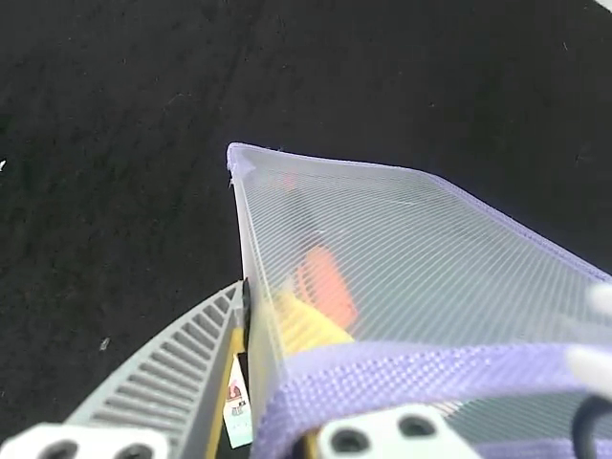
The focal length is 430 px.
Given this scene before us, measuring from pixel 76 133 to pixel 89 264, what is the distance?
3.29 inches

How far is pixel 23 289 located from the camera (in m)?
0.269

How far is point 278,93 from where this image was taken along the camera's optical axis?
0.936 ft

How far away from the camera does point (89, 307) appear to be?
27.1 cm

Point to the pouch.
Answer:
(411, 249)

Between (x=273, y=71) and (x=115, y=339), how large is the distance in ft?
0.655

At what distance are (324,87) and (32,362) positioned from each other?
0.834 feet

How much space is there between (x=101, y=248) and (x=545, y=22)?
13.19 inches

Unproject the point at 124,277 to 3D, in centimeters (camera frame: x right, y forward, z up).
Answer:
(-11.4, 27.3, -3.1)

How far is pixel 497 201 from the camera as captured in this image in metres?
0.292

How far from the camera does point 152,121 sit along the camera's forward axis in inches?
10.99

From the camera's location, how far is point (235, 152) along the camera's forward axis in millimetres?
276

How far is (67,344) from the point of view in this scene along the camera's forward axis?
26.9cm

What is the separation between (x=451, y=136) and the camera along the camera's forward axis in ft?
0.958

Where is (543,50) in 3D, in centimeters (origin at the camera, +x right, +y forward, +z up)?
(16.5, 29.9, 12.3)
